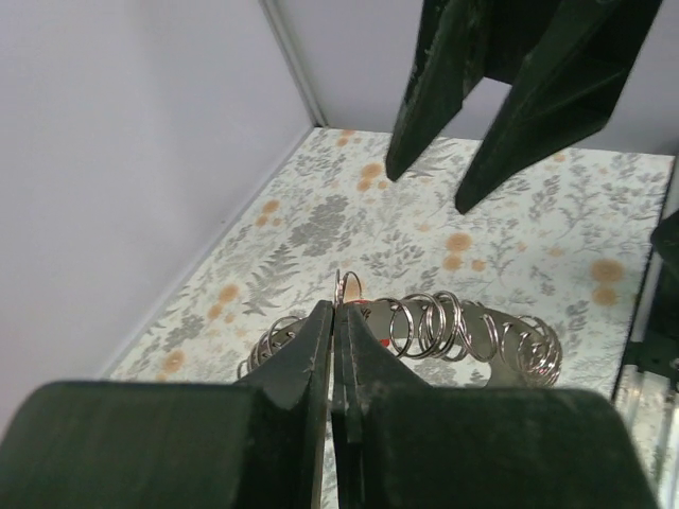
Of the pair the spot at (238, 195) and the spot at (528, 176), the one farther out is the spot at (238, 195).
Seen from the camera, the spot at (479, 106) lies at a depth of 78 cm.
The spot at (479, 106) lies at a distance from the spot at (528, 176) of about 19 cm.
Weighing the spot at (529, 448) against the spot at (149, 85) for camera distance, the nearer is the spot at (529, 448).
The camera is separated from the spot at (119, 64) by 65 cm.
